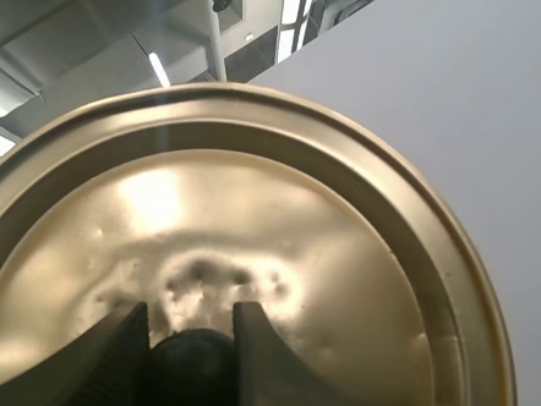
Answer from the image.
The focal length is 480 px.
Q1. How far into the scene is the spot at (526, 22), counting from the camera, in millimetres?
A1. About 383 millimetres.

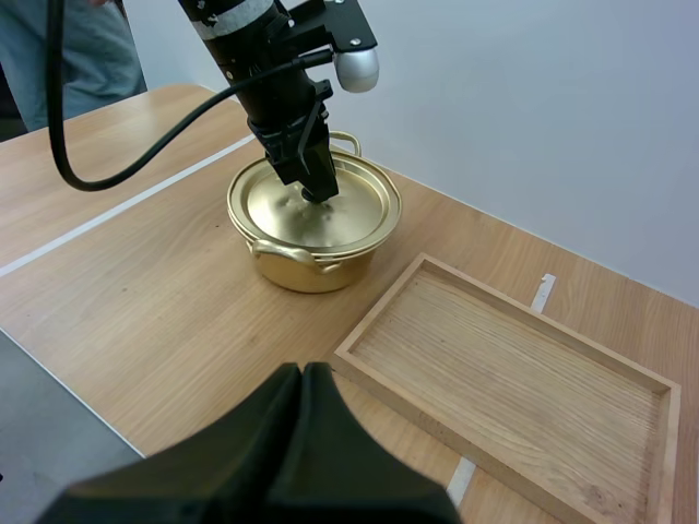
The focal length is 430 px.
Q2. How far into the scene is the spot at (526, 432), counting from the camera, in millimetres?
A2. About 335 millimetres.

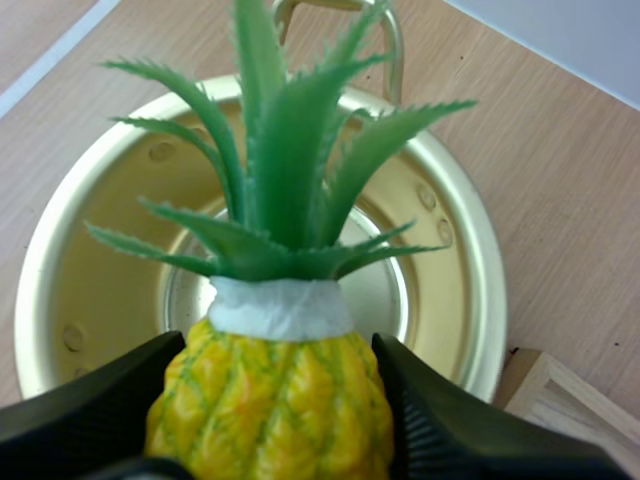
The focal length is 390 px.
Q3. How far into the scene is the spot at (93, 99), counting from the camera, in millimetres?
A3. About 231 millimetres.

